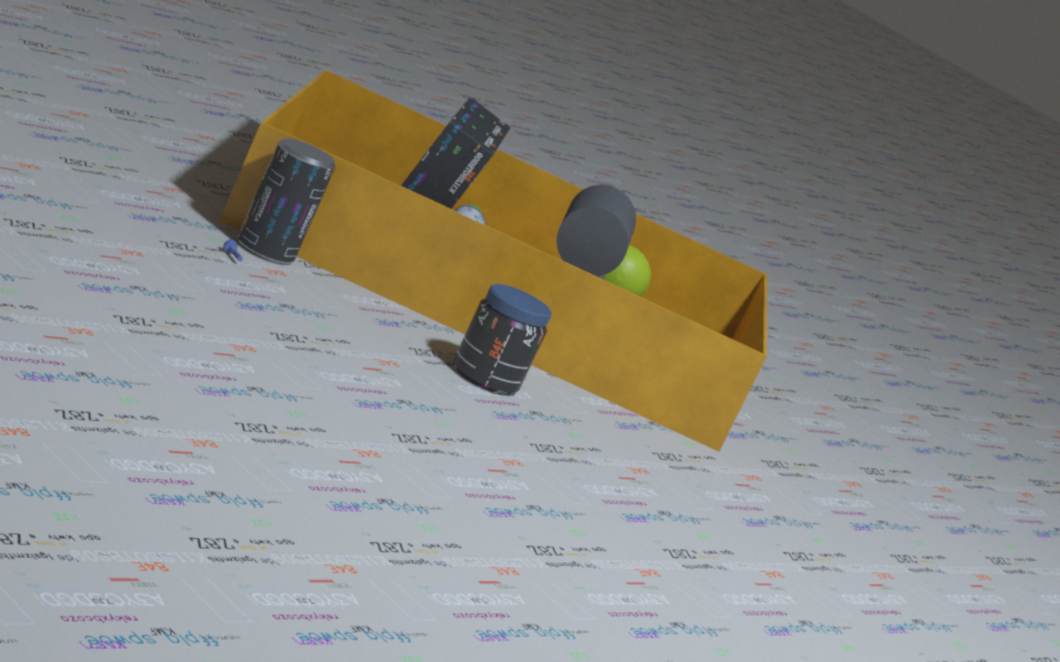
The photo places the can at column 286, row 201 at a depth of 2.62m.
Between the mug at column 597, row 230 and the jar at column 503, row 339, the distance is 0.23m.
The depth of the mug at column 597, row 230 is 2.71m.
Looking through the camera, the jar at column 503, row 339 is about 2.54m away.
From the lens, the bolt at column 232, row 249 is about 2.60m away.
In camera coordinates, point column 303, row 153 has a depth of 2.62m.
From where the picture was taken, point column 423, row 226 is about 2.68m away.
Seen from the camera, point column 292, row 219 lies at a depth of 2.63m.
